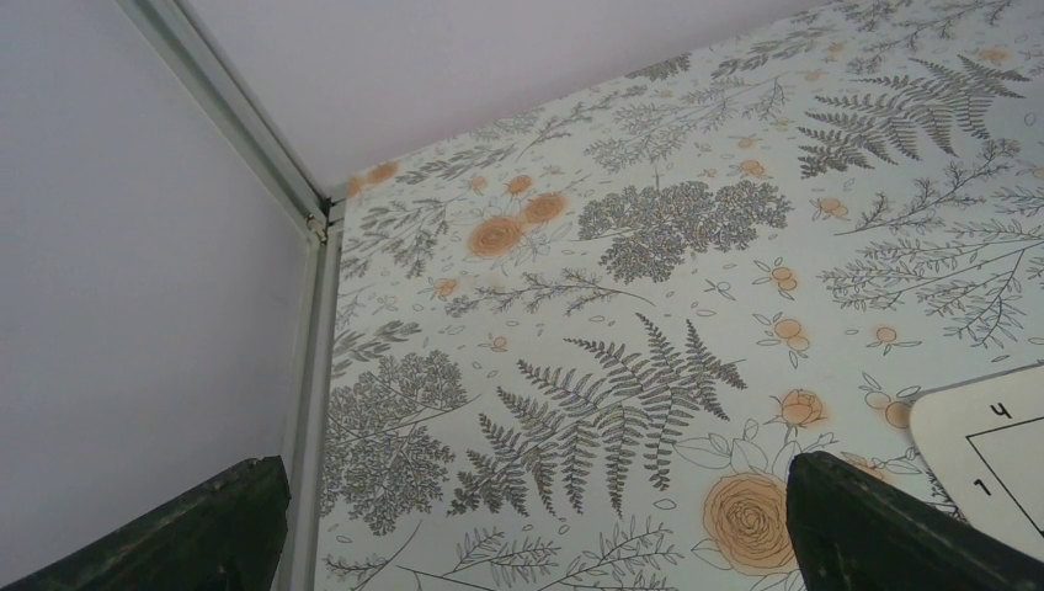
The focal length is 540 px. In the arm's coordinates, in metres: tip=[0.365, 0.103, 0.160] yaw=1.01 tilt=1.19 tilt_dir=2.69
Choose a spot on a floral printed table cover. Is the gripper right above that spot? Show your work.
Floral printed table cover: at (676, 273)
Spot straight below the gripper: below the image
Offset right in the image ≈ 0.046 m
Offset up in the image ≈ 0.180 m
Image right, in the arm's axes = (cos(yaw), sin(yaw)) = (cos(1.01), sin(1.01)) = (0.532, 0.847)
Image up, in the arm's axes = (-sin(yaw), cos(yaw)) = (-0.847, 0.532)
Move = offset right * image right + offset up * image up = 0.046 * (0.532, 0.847) + 0.180 * (-0.847, 0.532) = (-0.128, 0.135) m
New position = tip + move = (0.365, 0.103) + (-0.128, 0.135) = (0.237, 0.238) m
Length of the move = sqrt((-0.128)^2 + 0.135^2) = 0.186 m
Lined up (within 0.02 m)? 0.186 >= 0.02, so no
